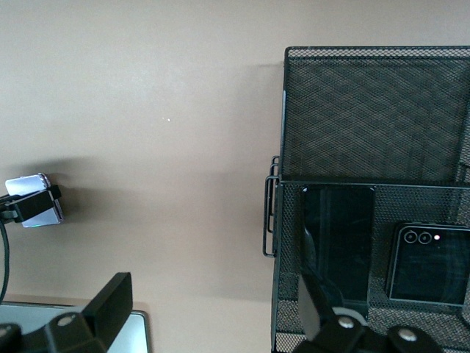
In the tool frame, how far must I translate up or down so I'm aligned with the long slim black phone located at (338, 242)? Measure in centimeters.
The gripper should go 2.2 centimeters down.
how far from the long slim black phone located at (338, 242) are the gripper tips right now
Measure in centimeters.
My estimate: 17.2 centimeters.
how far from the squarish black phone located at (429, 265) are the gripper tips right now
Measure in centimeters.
My estimate: 23.9 centimeters.
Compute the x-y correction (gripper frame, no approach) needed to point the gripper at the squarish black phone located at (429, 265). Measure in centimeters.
It's 20.6 centimeters right and 4.2 centimeters down.
